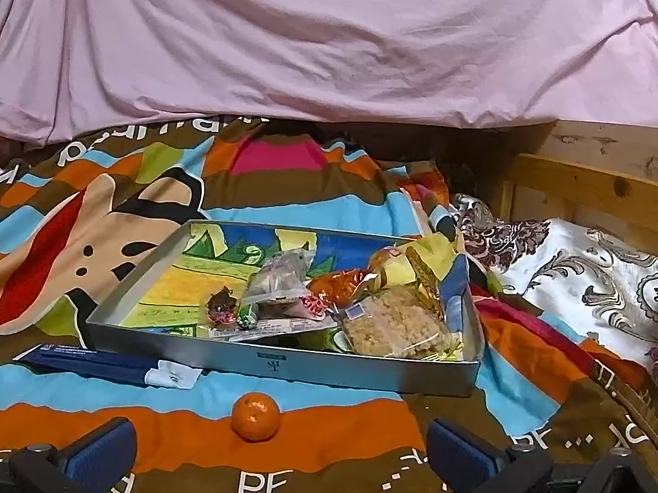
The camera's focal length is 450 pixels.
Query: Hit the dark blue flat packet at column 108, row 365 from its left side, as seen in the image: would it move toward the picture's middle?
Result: yes
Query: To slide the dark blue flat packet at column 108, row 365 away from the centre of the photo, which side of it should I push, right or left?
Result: right
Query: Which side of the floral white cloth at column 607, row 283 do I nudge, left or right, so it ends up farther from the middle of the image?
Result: left
